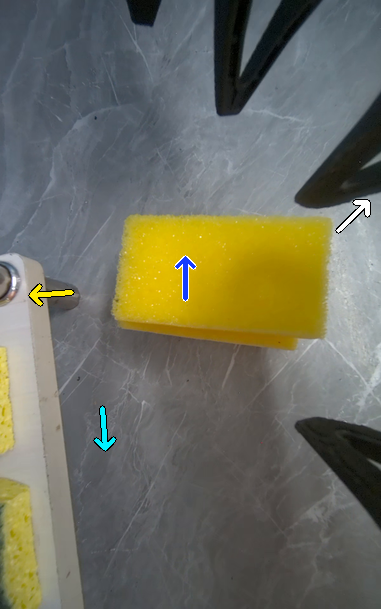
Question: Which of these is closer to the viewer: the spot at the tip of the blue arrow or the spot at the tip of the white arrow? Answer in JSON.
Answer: {"value": "spot at the tip of the blue arrow"}

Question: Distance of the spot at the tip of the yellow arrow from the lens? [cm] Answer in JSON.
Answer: {"value_cm": 14}

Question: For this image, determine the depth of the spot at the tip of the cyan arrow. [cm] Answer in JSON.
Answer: {"value_cm": 19}

